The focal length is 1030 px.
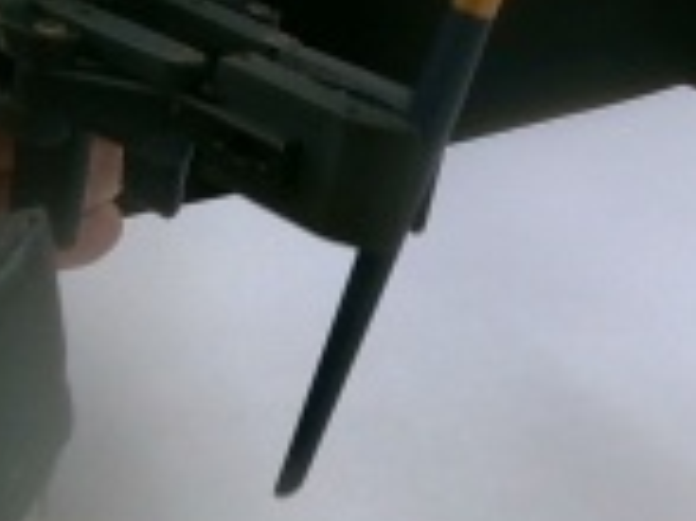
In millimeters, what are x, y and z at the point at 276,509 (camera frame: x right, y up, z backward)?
(-23, -84, -362)

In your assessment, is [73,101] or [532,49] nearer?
[73,101]

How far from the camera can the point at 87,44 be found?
0.187 meters

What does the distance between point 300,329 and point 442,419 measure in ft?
0.295

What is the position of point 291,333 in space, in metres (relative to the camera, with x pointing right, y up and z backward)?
(-0.023, -0.031, -0.455)

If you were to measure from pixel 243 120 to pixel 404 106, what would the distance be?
1.10 inches

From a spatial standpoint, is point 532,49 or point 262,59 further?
point 532,49

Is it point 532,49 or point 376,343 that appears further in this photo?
point 532,49

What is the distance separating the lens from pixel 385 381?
41.9 cm

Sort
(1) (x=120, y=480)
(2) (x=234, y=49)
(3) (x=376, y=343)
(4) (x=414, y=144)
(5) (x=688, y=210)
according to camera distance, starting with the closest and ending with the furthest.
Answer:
(4) (x=414, y=144) → (2) (x=234, y=49) → (1) (x=120, y=480) → (3) (x=376, y=343) → (5) (x=688, y=210)

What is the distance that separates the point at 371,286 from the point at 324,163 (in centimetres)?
2.7

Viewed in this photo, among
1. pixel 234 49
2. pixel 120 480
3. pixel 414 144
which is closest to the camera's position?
pixel 414 144

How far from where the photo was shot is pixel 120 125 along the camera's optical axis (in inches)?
7.18

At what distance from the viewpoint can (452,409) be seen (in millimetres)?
398

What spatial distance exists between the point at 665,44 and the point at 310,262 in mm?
1147

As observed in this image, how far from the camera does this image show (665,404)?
0.385 metres

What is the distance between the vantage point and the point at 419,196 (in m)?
0.174

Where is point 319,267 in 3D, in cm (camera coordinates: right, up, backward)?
(-1.2, -0.3, -50.0)

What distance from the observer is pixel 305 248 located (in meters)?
0.517

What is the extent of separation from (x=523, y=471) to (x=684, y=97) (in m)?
0.375

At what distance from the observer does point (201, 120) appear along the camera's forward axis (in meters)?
0.181

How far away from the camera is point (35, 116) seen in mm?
182

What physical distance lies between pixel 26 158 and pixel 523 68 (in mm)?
1228
